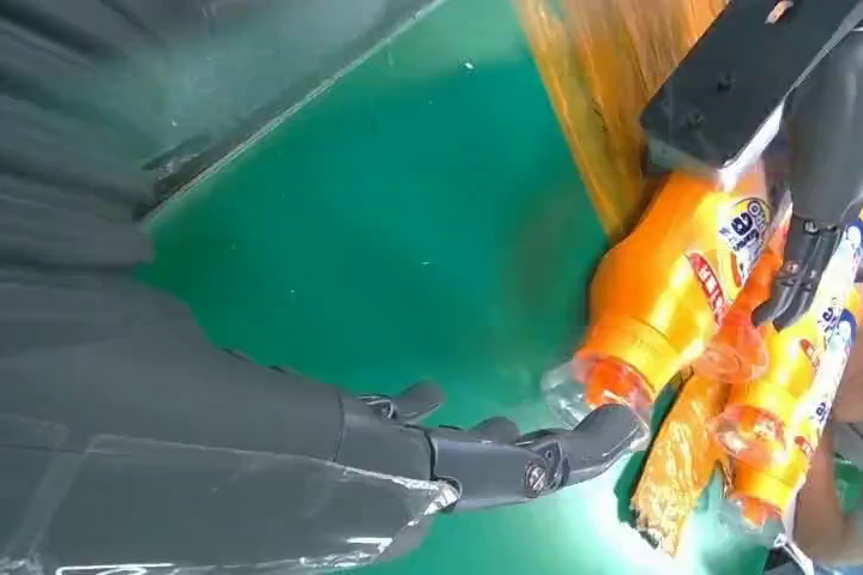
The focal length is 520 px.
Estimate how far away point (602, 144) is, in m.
0.313
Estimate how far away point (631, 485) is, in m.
0.403
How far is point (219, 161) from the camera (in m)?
0.164
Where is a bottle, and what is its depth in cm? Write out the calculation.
Location: (673, 272)
Edge pixels: (602, 260), (717, 327)
Size in pixels = √((717 − 602)² + (327 − 260)²) = 133 px
True size ≈ 7.6 cm
Distance = focal length × true size ÷ size in pixels = 520 × 7.6 ÷ 133 = 29.7 cm
